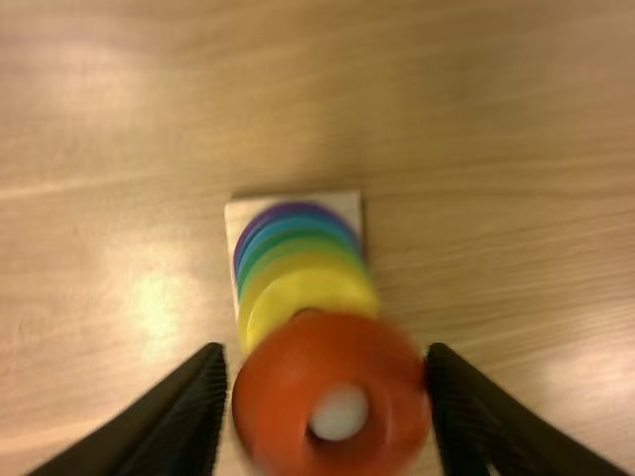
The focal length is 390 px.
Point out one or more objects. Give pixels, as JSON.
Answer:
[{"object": "yellow ring", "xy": [309, 289]}, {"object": "orange ring", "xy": [268, 391]}]

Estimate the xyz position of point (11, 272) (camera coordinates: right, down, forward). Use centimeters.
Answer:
(-19.8, 2.3, 24.6)

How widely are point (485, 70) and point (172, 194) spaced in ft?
0.745

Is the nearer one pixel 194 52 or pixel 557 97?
pixel 194 52

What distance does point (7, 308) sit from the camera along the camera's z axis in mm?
248

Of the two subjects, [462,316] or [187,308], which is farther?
[462,316]

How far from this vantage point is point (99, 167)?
0.244 metres

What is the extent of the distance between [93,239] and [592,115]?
35.6cm

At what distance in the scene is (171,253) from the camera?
0.256 m

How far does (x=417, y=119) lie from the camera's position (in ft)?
0.864

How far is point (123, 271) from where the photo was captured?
0.254 m

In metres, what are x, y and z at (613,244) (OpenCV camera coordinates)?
(0.224, 0.006, 0.293)

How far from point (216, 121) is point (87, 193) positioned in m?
0.094

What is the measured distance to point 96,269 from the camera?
0.825 feet

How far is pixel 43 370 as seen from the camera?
0.839 ft

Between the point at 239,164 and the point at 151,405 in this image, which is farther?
the point at 239,164

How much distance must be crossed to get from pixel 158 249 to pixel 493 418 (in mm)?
237

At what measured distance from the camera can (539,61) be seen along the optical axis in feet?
0.879
